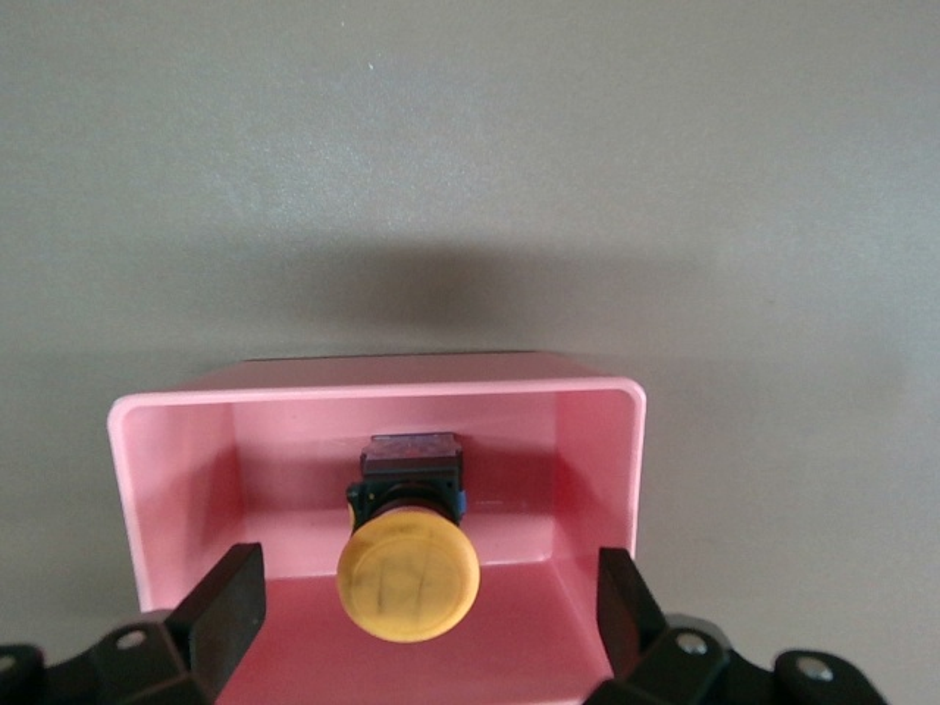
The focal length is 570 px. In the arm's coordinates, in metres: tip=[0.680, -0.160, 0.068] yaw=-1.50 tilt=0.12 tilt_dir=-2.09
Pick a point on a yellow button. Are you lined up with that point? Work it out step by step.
Yellow button: pixel (409, 566)
Spot straight below the gripper: (436, 561)
Gap right in the picture: about -0.007 m
Gap up in the picture: about 0.008 m
Picture right, in the arm's axes = (cos(yaw), sin(yaw)) = (cos(-1.50), sin(-1.50)) = (0.071, -0.997)
Picture up, in the arm's axes = (-sin(yaw), cos(yaw)) = (0.997, 0.071)
Move = gap right * picture right + gap up * picture up = -0.007 * (0.071, -0.997) + 0.008 * (0.997, 0.071) = (0.007, 0.008) m
New position = tip + move = (0.680, -0.160) + (0.007, 0.008) = (0.687, -0.152) m
Distance to move = sqrt(0.007^2 + 0.008^2) = 0.011 m
Lined up (within 0.02 m)? 0.011 < 0.02, so yes
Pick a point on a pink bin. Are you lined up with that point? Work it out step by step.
Pink bin: pixel (243, 454)
Spot straight below the gripper: (436, 561)
Gap right in the picture: about -0.072 m
Gap up in the picture: about 0.012 m
Picture right, in the arm's axes = (cos(yaw), sin(yaw)) = (cos(-1.50), sin(-1.50)) = (0.071, -0.997)
Picture up, in the arm's axes = (-sin(yaw), cos(yaw)) = (0.997, 0.071)
Move = gap right * picture right + gap up * picture up = -0.072 * (0.071, -0.997) + 0.012 * (0.997, 0.071) = (0.007, 0.073) m
New position = tip + move = (0.680, -0.160) + (0.007, 0.073) = (0.687, -0.087) m
Distance to move = sqrt(0.007^2 + 0.073^2) = 0.073 m
Lined up (within 0.02 m)? 0.073 >= 0.02, so no
